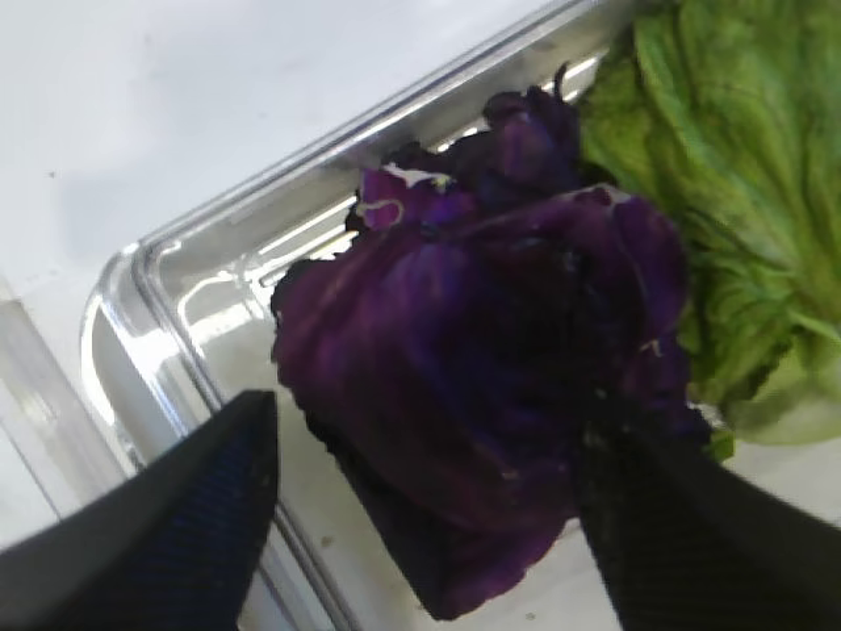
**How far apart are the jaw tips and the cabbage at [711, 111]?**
11.1 cm.

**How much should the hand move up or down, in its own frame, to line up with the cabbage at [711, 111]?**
Up: 5.1 cm.

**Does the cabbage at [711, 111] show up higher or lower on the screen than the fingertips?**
Higher.

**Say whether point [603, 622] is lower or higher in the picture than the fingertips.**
Lower.

